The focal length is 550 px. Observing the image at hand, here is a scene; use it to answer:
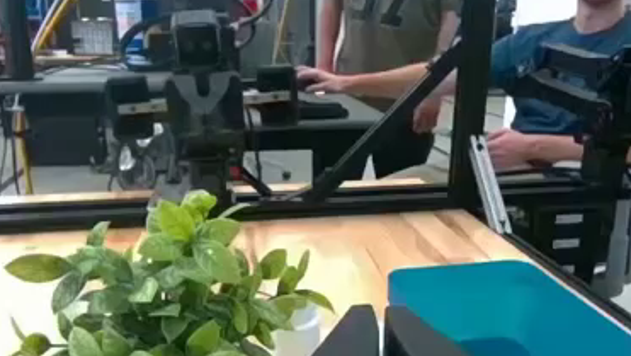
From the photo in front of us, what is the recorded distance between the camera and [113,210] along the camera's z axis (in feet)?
2.48

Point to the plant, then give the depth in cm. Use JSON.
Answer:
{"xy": [157, 322], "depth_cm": 26.6}

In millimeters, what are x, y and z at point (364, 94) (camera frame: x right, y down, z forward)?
(114, -187, 1277)

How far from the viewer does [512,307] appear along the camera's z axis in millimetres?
464

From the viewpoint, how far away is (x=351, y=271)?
24.20 inches

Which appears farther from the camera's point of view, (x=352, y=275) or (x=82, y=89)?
(x=82, y=89)

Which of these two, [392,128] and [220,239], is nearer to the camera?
[220,239]

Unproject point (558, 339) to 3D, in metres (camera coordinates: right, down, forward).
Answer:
(0.186, 0.123, 0.405)

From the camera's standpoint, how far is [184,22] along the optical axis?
51.1cm

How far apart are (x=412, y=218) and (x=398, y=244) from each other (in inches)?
3.69

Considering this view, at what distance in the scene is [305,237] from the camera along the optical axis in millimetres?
704

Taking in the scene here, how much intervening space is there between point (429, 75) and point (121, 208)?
468 mm

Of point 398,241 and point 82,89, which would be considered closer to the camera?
point 398,241

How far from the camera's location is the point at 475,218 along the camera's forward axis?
77.6 cm

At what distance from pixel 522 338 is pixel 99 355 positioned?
350 mm

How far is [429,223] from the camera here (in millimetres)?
752

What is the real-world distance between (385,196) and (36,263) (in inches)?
23.70

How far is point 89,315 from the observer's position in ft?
0.90
